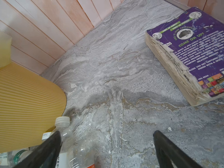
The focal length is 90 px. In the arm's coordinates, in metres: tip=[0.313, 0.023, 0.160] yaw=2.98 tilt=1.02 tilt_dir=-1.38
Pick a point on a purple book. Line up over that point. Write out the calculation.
Purple book: at (205, 48)
Going straight down, the gripper lands at: (137, 133)
Offset right in the picture ≈ 0.158 m
Offset up in the picture ≈ 0.140 m
Picture right, in the arm's axes = (cos(yaw), sin(yaw)) = (cos(2.98), sin(2.98)) = (-0.987, 0.161)
Picture up, in the arm's axes = (-sin(yaw), cos(yaw)) = (-0.161, -0.987)
Move = offset right * picture right + offset up * picture up = 0.158 * (-0.987, 0.161) + 0.140 * (-0.161, -0.987) = (-0.178, -0.113) m
Target = tip + move = (0.313, 0.023) + (-0.178, -0.113) = (0.135, -0.090) m
Length of the move = sqrt((-0.178)^2 + (-0.113)^2) = 0.211 m
Already lined up (within 0.02 m)? 0.211 >= 0.02, so no
